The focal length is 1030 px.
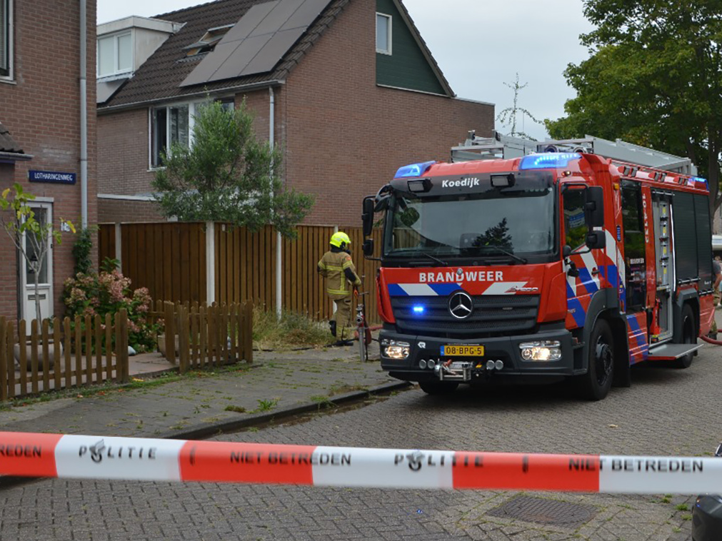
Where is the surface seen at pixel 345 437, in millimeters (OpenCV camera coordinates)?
(-140, 1549, 9535)

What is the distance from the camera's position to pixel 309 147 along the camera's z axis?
24.4 metres

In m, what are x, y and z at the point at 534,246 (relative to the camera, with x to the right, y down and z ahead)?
(1.84, -0.26, 10.81)

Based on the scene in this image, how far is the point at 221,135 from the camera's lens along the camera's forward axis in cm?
1795

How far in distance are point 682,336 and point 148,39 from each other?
21.1 meters

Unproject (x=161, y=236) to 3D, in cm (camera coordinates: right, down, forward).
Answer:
(-357, -61, 1909)

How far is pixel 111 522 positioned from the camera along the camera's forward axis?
265 inches

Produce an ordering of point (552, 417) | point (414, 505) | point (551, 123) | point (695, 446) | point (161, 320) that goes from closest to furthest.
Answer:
1. point (414, 505)
2. point (695, 446)
3. point (552, 417)
4. point (161, 320)
5. point (551, 123)

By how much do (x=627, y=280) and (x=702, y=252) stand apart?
12.7 ft

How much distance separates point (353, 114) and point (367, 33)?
81.5 inches

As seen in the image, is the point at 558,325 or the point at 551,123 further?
the point at 551,123

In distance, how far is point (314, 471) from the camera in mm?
3114

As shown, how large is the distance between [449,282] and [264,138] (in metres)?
13.3

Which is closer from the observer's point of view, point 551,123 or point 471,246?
point 471,246

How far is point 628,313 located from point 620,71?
70.6 feet

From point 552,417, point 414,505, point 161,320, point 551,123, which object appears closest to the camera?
point 414,505

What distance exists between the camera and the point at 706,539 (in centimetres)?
460

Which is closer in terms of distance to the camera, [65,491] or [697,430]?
[65,491]

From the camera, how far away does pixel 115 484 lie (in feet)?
25.4

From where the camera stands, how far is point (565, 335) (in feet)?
34.8

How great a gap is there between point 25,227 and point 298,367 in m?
4.02

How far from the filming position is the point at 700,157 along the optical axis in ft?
113

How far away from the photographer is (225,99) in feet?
81.8
